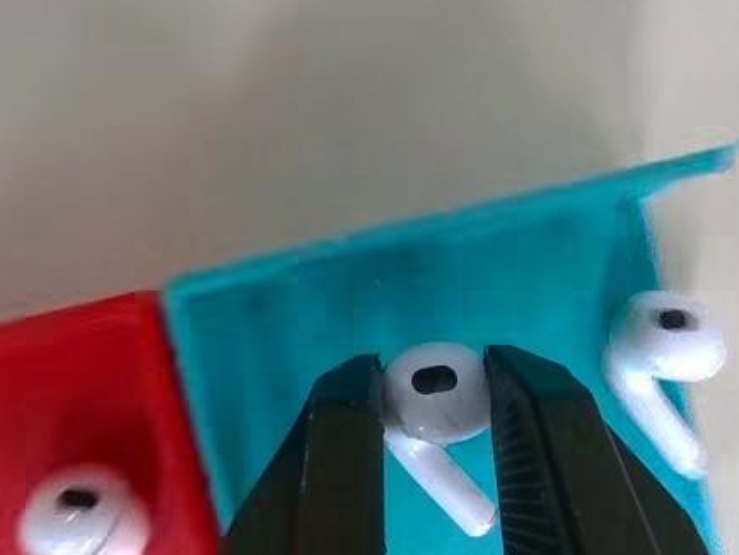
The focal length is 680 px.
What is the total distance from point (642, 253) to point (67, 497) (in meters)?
0.114

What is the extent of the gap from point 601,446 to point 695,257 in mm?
85

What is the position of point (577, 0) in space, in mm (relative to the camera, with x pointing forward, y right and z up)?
(138, 42, 56)

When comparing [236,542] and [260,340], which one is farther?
[260,340]

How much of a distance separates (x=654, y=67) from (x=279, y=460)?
0.115 m

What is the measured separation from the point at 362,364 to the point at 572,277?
6.0 cm

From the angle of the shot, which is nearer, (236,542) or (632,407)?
(236,542)

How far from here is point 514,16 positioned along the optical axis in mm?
137

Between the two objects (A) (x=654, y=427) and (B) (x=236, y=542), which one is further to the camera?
(A) (x=654, y=427)

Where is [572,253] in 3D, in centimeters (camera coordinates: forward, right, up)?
(13.2, 4.0, 0.5)

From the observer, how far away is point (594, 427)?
2.75 inches

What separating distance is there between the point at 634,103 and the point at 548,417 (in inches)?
3.61

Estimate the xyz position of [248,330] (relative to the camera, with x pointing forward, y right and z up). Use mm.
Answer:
(119, -21, -9)

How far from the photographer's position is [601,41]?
0.138 metres

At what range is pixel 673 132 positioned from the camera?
0.139 meters

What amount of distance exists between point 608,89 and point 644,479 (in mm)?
97

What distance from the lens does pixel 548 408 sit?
7.3 centimetres

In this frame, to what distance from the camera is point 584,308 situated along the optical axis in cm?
13.2

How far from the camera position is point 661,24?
0.455 feet

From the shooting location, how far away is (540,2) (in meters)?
0.137

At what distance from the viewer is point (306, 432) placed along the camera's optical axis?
0.073 m
